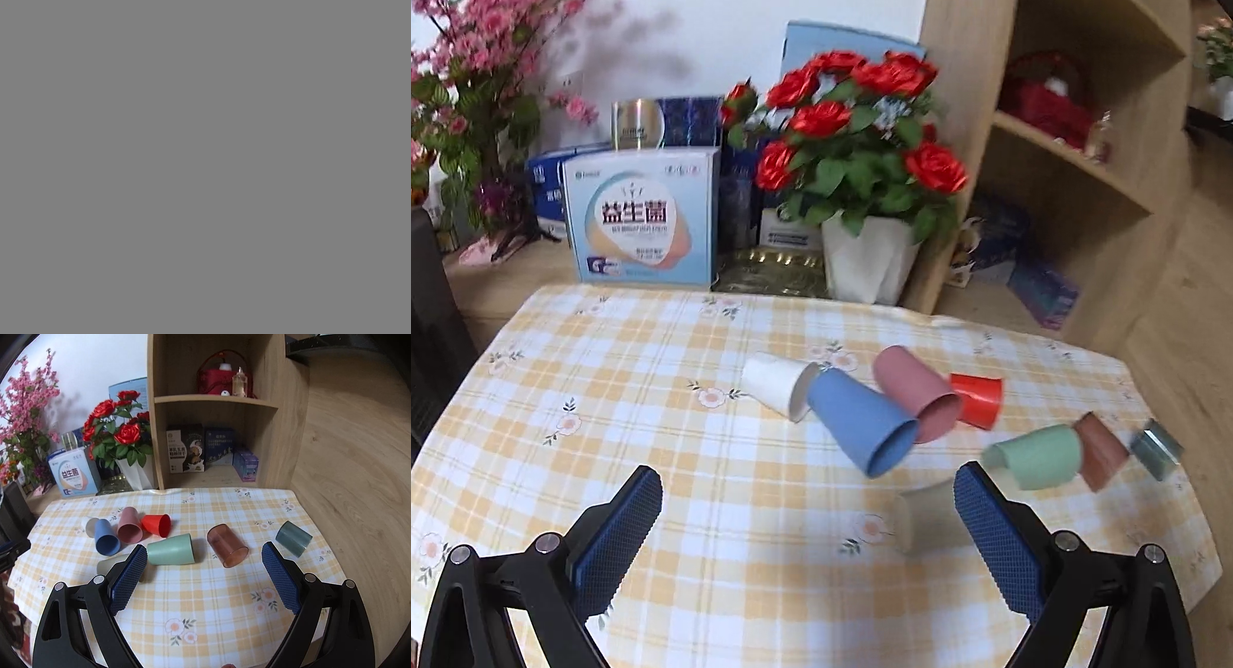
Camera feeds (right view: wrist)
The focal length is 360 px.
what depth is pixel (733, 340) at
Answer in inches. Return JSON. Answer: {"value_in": 18.7}
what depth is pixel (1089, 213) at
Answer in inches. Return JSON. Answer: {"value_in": 24.9}
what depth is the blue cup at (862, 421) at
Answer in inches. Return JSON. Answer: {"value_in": 12.6}
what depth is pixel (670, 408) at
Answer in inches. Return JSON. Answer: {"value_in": 14.3}
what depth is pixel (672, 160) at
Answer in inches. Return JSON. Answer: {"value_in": 19.3}
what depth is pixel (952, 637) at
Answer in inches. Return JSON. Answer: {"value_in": 8.3}
